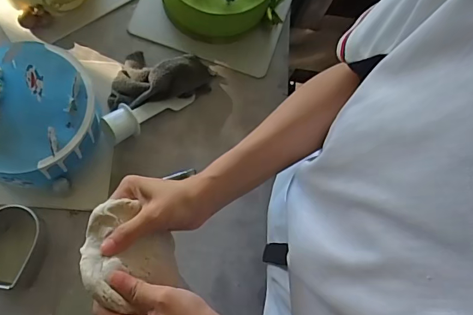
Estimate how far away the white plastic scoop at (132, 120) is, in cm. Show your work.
Edge pixels: (114, 143), (195, 97)
Actual size ≈ 15.6 cm
Size in the image = sqrt((195 - 114)^2 + (143 - 97)^2) = 93 px
Focal length ≈ 420 px
Distance = focal length * actual size / size in the image = 420 * 15.6 / 93 = 70.5 cm
